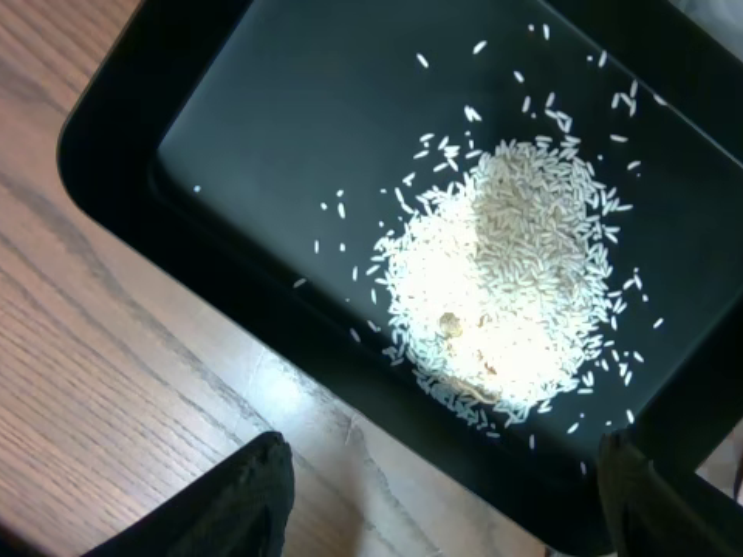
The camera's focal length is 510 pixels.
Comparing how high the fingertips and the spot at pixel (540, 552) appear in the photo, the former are higher.
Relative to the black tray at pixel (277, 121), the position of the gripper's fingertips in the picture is lower.
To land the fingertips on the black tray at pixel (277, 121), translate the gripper 7.1 cm left, 3.8 cm up and 15.5 cm forward.
